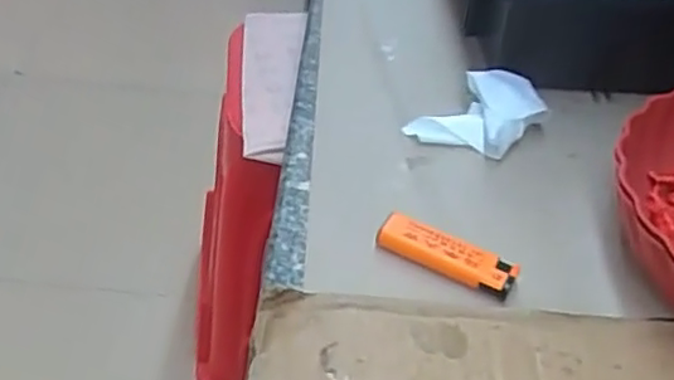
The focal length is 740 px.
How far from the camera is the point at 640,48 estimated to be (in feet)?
1.92

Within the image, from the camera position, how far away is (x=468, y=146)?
512mm

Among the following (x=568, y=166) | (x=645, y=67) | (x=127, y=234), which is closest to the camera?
(x=568, y=166)

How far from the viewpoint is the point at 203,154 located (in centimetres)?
186.2

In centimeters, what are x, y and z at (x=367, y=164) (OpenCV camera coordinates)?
(2.1, -1.8, 51.4)

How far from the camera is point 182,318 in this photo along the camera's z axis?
130.8cm

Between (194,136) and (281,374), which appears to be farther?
(194,136)

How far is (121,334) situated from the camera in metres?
1.35

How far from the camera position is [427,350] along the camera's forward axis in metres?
0.38

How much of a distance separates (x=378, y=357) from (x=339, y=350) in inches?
0.80

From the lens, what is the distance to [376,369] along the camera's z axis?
36.3 cm

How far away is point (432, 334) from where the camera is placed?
0.39m

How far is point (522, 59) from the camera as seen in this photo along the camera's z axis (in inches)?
24.23

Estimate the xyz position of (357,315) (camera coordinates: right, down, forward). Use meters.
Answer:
(0.011, 0.066, 0.387)

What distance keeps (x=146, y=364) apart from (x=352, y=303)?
104.3cm

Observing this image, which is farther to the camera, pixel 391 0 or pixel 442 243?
pixel 391 0

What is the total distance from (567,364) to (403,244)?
4.30 inches

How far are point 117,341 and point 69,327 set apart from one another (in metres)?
0.10

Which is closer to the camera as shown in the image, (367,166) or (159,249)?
(367,166)

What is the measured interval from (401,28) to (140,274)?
1240 mm

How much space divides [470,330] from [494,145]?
154mm

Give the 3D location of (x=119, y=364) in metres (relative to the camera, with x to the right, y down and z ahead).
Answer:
(-0.405, 0.324, 1.362)

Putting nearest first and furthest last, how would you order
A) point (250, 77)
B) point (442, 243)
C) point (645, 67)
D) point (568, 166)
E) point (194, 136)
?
1. point (442, 243)
2. point (568, 166)
3. point (645, 67)
4. point (250, 77)
5. point (194, 136)
